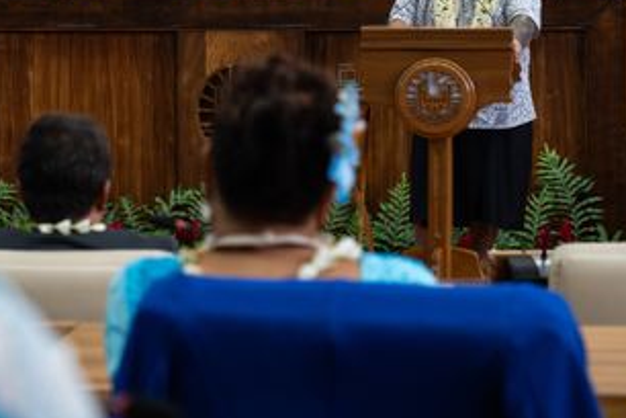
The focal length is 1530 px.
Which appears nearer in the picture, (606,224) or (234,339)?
(234,339)

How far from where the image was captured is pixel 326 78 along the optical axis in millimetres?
1928

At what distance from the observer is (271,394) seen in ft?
5.12

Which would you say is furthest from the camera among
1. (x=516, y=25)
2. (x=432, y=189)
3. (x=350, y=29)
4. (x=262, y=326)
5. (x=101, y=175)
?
(x=350, y=29)

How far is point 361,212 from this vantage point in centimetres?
522

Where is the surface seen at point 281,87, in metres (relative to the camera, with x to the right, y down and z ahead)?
(-0.04, -0.15, 1.89)

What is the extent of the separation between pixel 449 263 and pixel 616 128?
213 centimetres

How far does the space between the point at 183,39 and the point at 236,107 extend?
4581 millimetres

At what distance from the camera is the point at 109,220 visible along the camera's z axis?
640 centimetres

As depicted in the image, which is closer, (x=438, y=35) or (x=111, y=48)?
(x=438, y=35)

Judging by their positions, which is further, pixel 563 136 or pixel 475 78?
pixel 563 136

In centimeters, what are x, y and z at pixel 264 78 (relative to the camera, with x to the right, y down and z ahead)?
(-6, -16, 190)

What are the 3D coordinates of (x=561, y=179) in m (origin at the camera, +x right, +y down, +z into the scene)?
(0.98, -0.12, 6.13)

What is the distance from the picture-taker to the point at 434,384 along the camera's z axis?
1556 millimetres

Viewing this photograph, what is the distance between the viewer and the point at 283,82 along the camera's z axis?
6.25 ft

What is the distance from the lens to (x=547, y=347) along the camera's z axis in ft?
5.05

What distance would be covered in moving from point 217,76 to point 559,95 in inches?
55.1

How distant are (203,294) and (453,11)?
4012 millimetres

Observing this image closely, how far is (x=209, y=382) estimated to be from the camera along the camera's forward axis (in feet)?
5.15

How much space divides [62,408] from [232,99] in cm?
127

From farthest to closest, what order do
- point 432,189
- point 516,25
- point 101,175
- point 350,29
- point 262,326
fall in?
point 350,29, point 516,25, point 432,189, point 101,175, point 262,326

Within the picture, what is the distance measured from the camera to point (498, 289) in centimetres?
158

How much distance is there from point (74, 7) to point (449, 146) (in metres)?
2.58
